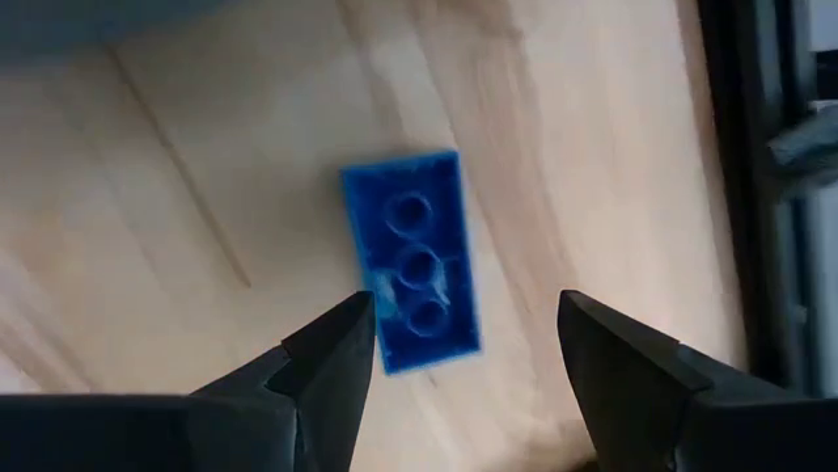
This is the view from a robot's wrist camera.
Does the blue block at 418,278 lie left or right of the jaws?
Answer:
left
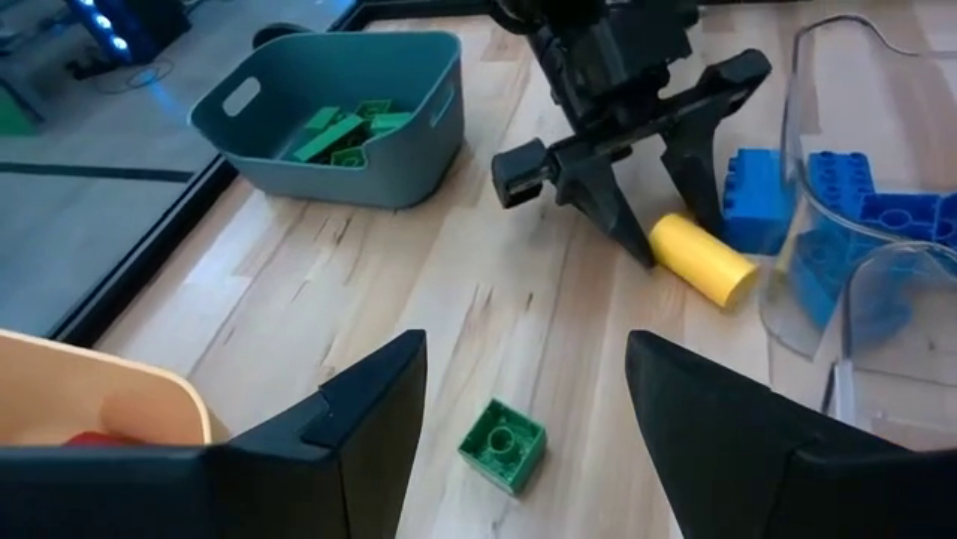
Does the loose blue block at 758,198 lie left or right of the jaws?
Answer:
right
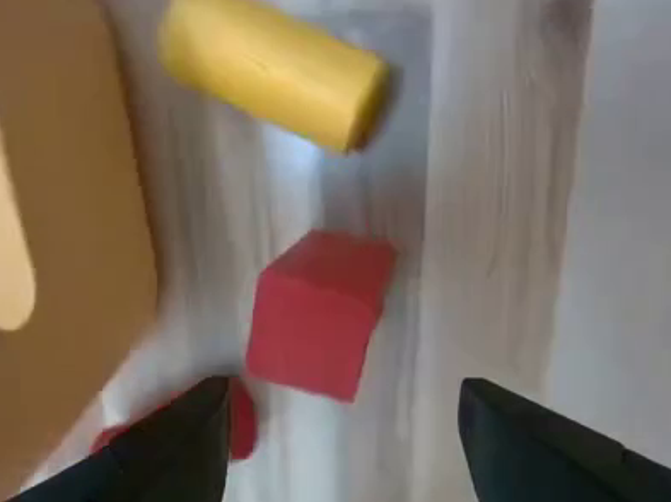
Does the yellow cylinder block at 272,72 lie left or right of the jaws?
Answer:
left
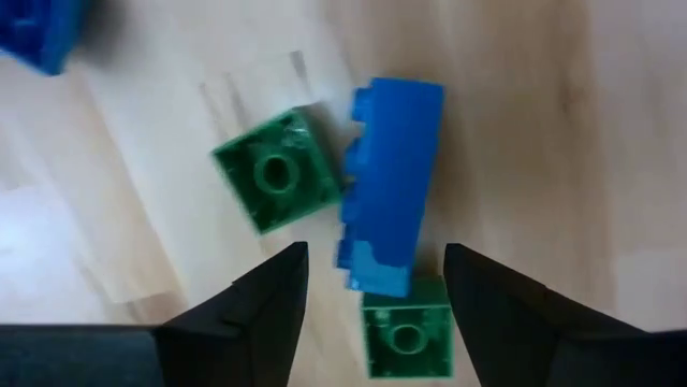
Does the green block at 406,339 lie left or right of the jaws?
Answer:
right
